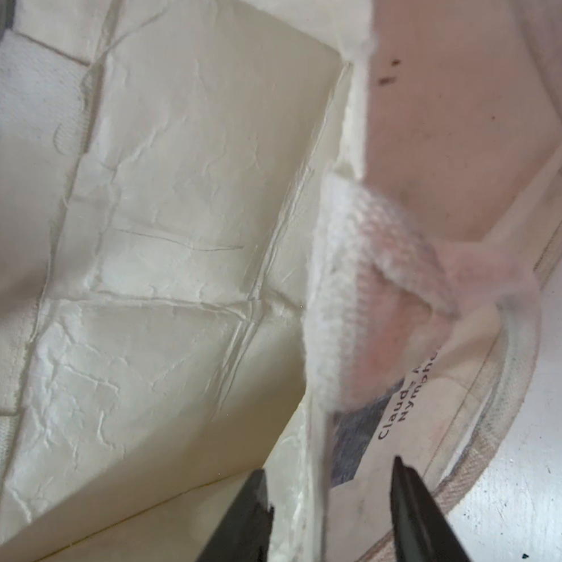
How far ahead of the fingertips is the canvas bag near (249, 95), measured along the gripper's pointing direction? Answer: 6.1 inches
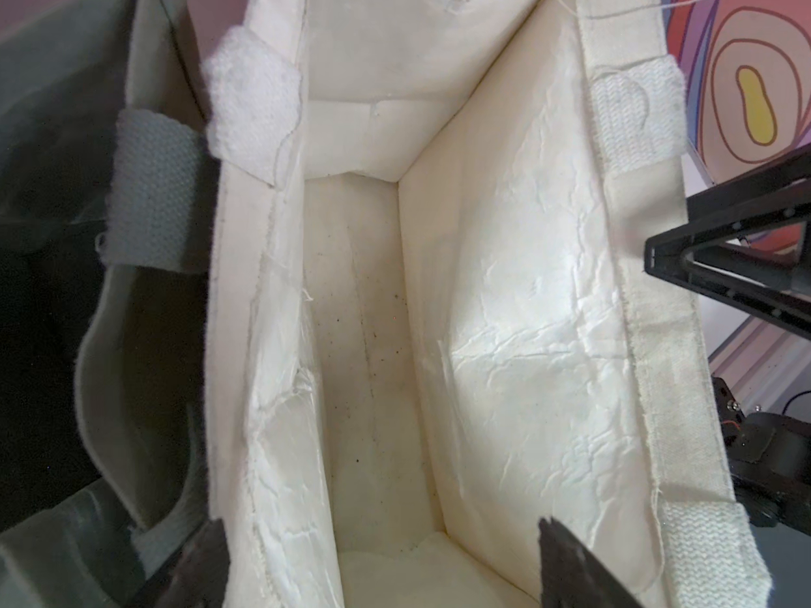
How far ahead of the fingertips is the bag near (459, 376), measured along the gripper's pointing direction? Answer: 7.0 inches
